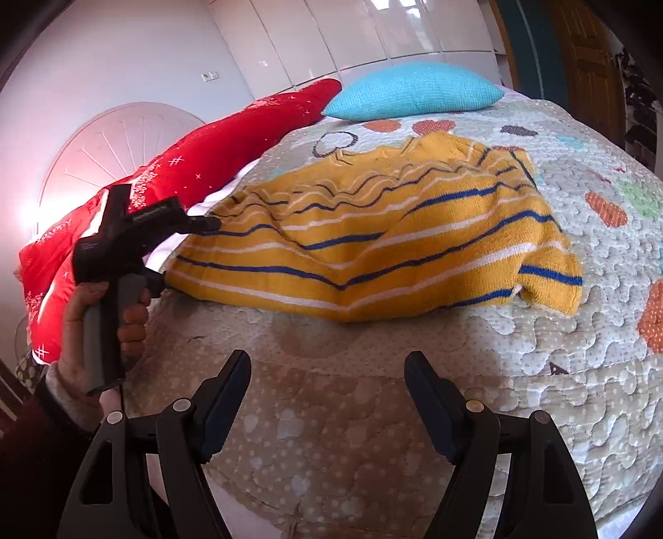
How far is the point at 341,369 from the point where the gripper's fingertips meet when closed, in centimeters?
2.2

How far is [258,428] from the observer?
13.3 cm

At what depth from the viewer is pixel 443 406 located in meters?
0.071

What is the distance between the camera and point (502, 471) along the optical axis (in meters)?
0.073

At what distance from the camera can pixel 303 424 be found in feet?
0.417

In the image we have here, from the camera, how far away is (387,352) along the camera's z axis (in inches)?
5.60

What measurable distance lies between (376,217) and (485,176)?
0.094 m

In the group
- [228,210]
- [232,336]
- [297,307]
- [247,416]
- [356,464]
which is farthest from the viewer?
[228,210]

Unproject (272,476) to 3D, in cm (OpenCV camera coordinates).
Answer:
(-3.0, 10.5, 10.9)

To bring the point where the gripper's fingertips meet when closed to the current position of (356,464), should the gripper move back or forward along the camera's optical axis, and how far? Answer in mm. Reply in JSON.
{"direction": "back", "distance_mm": 27}

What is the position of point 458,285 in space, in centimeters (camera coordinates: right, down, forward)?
(6.9, 0.0, 12.1)

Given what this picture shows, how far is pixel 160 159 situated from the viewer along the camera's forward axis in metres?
0.497

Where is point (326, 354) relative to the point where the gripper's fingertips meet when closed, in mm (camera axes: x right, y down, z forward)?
(-2, 7, 27)

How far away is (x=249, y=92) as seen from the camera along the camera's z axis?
1830 mm

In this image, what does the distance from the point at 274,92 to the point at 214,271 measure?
2.401 metres

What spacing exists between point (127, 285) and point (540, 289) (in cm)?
32.1

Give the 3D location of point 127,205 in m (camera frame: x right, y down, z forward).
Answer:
(-0.215, -0.086, 0.202)

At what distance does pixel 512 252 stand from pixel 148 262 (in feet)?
1.929

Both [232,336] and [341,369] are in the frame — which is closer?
[341,369]

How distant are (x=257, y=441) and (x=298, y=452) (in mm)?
29

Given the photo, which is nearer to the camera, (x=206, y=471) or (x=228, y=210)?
(x=206, y=471)

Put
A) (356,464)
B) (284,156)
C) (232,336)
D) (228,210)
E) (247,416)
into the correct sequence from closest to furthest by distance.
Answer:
(356,464) < (247,416) < (232,336) < (228,210) < (284,156)

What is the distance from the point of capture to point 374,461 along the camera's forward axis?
0.330 ft

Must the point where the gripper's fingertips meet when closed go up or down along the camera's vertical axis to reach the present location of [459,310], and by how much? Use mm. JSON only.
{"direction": "up", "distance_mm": 21}

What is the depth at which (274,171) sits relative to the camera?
500mm

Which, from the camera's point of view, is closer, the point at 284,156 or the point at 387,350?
the point at 387,350

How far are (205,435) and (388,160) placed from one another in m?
0.306
